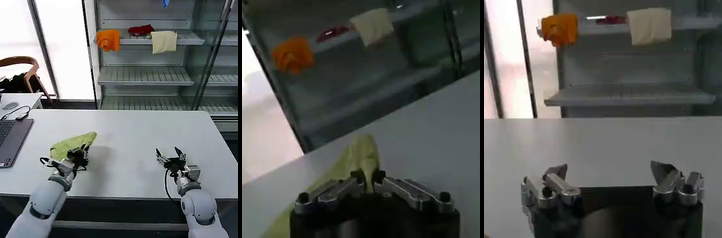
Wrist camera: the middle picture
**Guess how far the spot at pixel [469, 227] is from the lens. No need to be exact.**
approximately 23 centimeters

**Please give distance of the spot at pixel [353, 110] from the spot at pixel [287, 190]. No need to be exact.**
approximately 75 centimeters

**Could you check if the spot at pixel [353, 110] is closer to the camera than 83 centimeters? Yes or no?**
no

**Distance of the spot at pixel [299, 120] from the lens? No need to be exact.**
approximately 134 centimeters

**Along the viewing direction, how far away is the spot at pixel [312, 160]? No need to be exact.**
approximately 54 centimeters

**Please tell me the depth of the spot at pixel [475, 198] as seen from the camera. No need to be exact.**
approximately 26 centimeters

